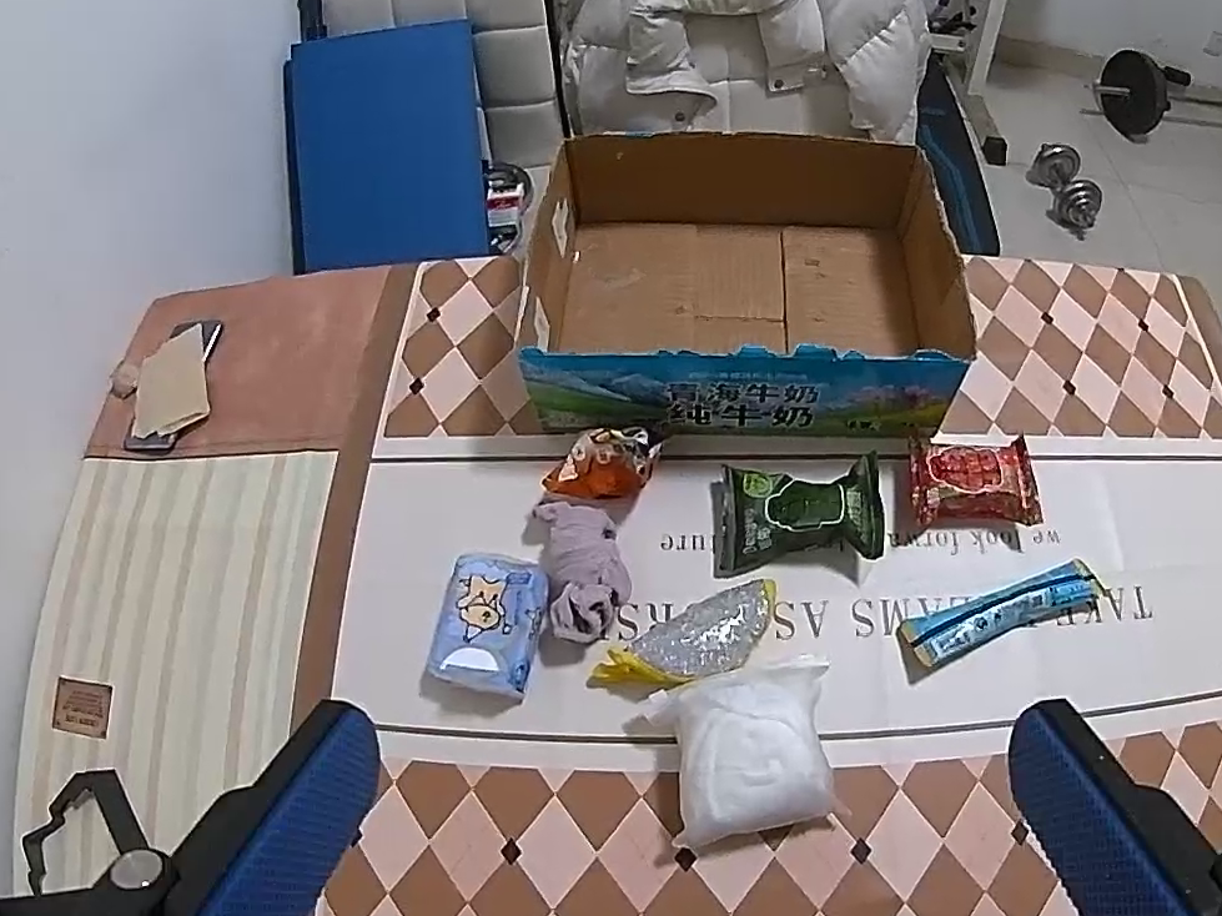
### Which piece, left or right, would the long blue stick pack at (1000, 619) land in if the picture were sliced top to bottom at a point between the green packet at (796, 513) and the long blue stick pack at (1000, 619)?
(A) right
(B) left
A

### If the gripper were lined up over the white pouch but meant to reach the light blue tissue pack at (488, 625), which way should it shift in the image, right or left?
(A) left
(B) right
A

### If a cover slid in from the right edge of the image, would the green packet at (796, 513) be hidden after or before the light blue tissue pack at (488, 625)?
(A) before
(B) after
A

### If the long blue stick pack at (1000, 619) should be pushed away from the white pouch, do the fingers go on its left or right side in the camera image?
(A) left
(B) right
A

